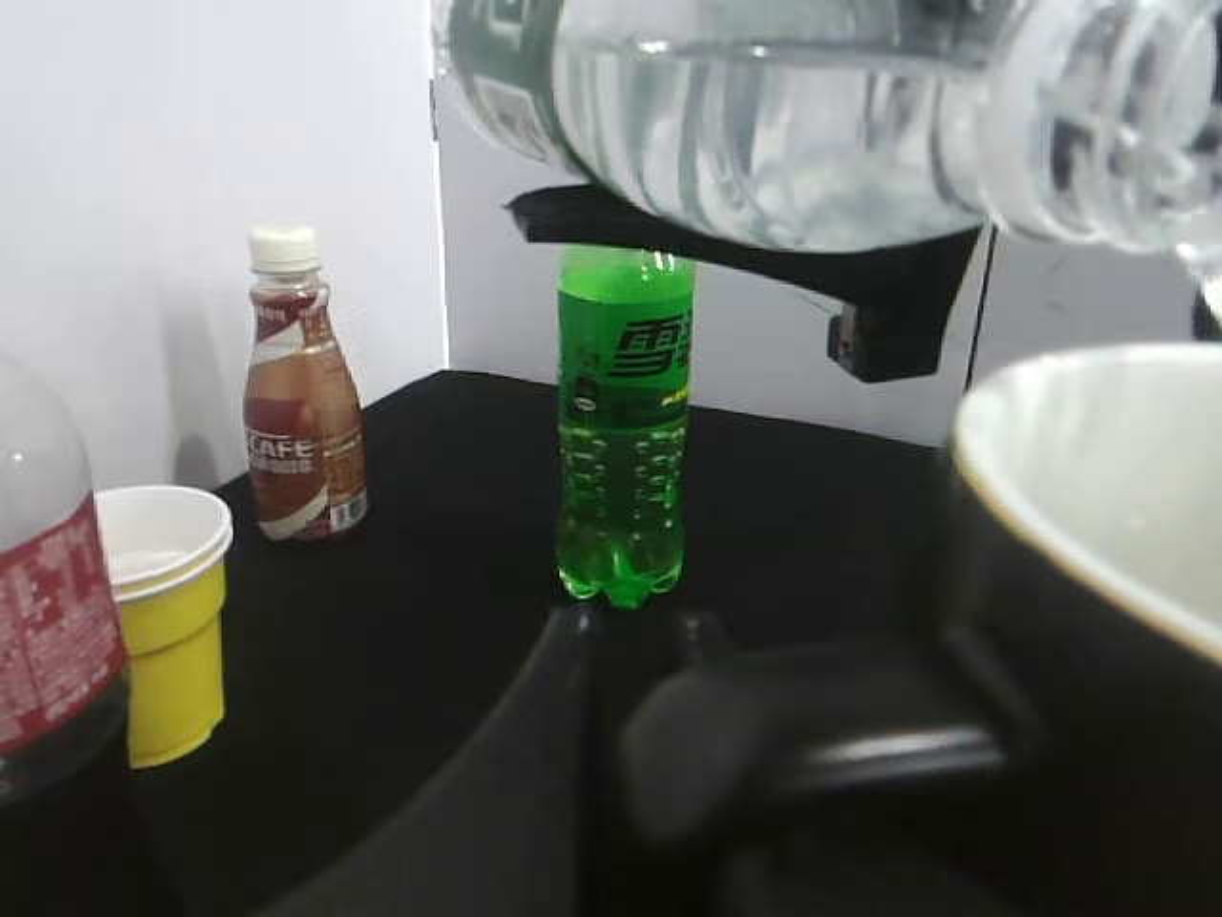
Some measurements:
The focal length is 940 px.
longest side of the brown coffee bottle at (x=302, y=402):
16 centimetres
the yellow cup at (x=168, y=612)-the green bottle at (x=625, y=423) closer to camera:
the yellow cup
